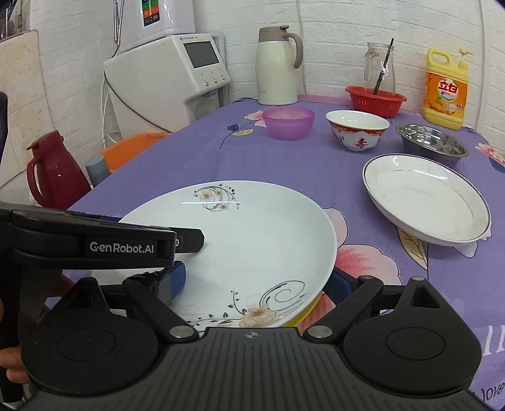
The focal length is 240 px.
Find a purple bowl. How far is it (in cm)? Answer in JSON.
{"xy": [289, 122], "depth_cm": 38.5}
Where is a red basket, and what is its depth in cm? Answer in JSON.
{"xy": [376, 100], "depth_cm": 50.1}
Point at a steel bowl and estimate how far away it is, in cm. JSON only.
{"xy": [432, 142], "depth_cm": 32.6}
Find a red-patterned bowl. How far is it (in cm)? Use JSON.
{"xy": [357, 130], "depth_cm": 31.7}
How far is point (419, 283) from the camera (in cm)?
7.4
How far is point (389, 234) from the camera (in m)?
0.207
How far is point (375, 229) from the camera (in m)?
0.215
